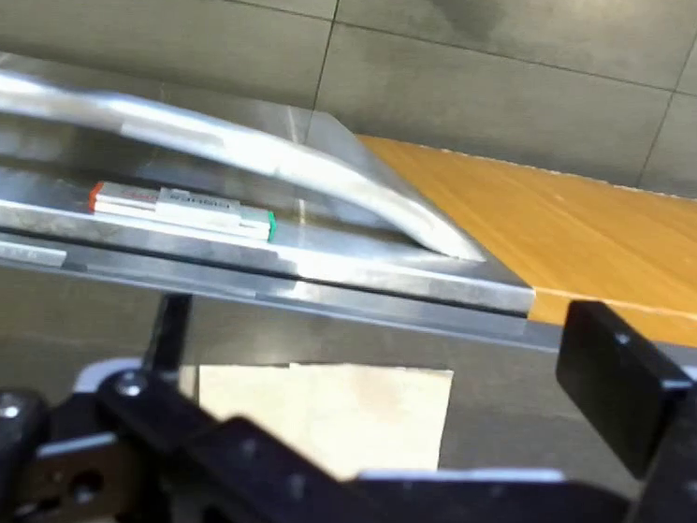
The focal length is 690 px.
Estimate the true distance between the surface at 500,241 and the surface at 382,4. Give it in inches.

24.2 inches

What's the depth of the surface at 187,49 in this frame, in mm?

1102 millimetres

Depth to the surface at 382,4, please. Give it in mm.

1149 millimetres

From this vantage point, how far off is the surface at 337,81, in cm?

117.7 centimetres

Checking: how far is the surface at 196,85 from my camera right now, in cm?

112.6 centimetres

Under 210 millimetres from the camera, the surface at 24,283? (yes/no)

no

